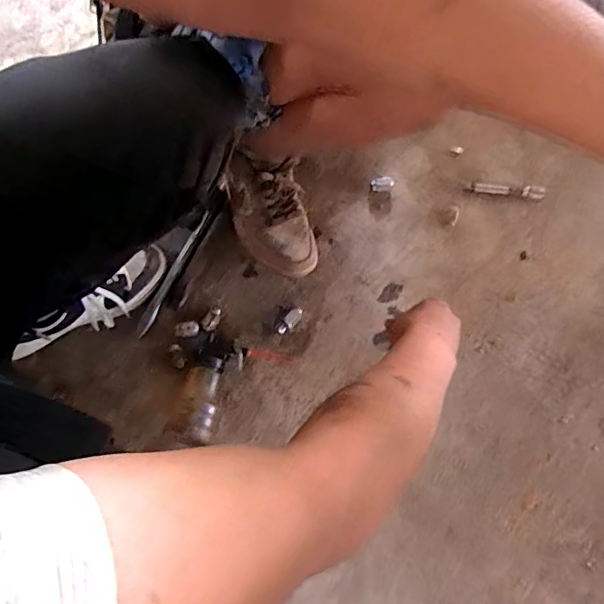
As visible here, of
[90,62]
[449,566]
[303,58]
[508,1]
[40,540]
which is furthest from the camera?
[449,566]

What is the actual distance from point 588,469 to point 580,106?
612 mm

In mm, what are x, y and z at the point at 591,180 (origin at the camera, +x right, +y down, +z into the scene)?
(481, -202, 800)

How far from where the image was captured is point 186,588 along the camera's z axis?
19.0 centimetres

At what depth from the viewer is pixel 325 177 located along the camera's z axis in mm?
789

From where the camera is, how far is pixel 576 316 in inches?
29.20

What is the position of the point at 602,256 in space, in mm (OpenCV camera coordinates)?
(479, -73, 768)

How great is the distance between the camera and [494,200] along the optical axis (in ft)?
2.565

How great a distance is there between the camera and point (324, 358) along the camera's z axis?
2.353 ft

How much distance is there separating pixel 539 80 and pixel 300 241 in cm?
48.8

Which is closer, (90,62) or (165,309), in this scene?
(90,62)

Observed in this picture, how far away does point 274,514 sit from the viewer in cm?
23.2

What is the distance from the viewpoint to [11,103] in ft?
1.429

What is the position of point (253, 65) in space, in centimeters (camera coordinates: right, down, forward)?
(-4.1, -20.2, 41.2)

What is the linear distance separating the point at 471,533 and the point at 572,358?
0.299 metres

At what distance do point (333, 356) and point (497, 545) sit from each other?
0.342 m

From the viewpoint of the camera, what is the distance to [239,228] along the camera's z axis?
74.1cm

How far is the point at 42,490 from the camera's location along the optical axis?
0.620ft

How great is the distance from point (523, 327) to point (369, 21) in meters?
0.608

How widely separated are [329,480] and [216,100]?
320 mm

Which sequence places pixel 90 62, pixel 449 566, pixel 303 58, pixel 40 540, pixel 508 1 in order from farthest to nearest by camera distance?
pixel 449 566, pixel 90 62, pixel 303 58, pixel 508 1, pixel 40 540

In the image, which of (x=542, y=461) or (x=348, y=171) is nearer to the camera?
(x=542, y=461)

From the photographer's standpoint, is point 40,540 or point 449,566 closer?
point 40,540
